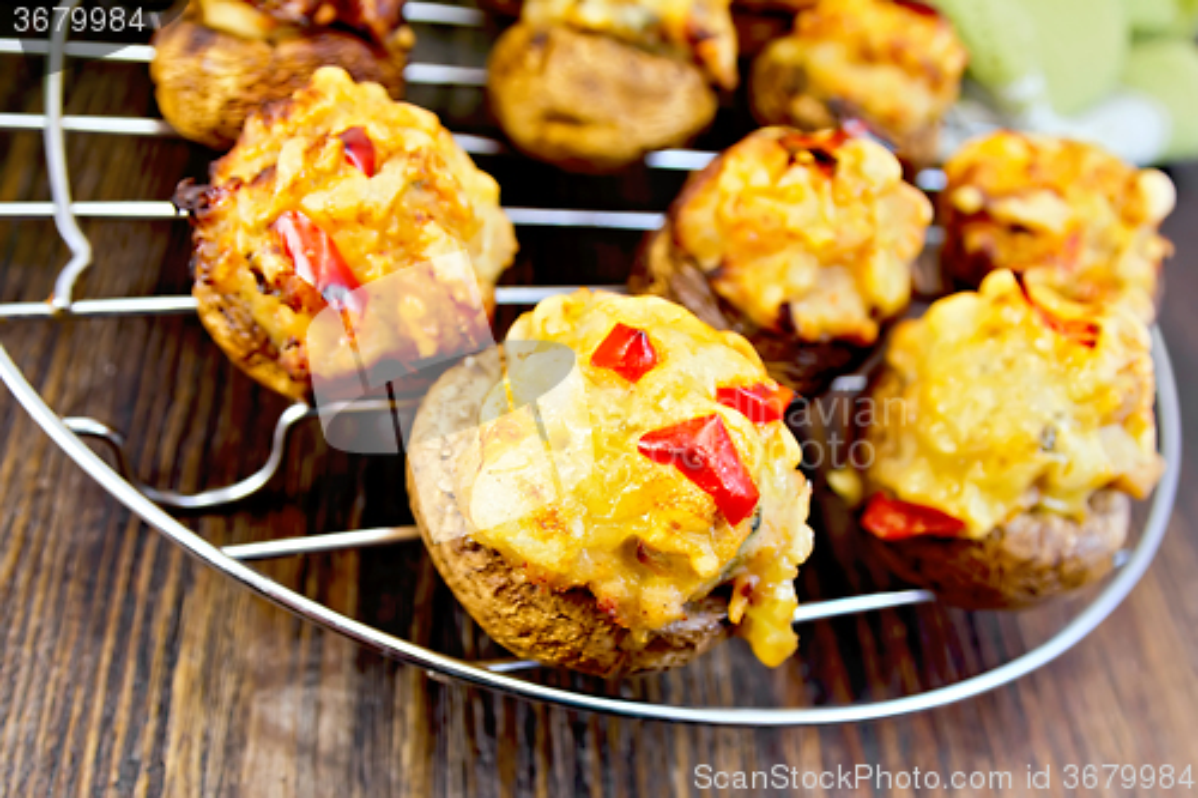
<question>camera to the golden brown cheese crust at x=351, y=214 distance pls
I need it in centimetres. Round it. Write numbers in words.</question>
<answer>fifteen centimetres</answer>
<question>camera to the spot at pixel x=652, y=133 distance pls
I need it in centimetres. Round it. Write numbers in words.</question>
<answer>twenty centimetres</answer>
<question>camera to the stuffed mushroom at x=614, y=487 distance pls
I need it in centimetres. Round it. Write numbers in words.</question>
<answer>fourteen centimetres</answer>
<question>camera to the diced red pepper at x=705, y=463 distance pls
I need it in centimetres. Round it. Write numbers in words.</question>
<answer>thirteen centimetres</answer>
<question>camera to the spot at pixel x=751, y=219 distance pls
I need it in centimetres. Round it. Write numbers in words.</question>
<answer>seventeen centimetres</answer>
<question>camera to the spot at pixel x=236, y=257 distance pls
I need it in centimetres. Round it. Write numbers in words.</question>
<answer>sixteen centimetres</answer>
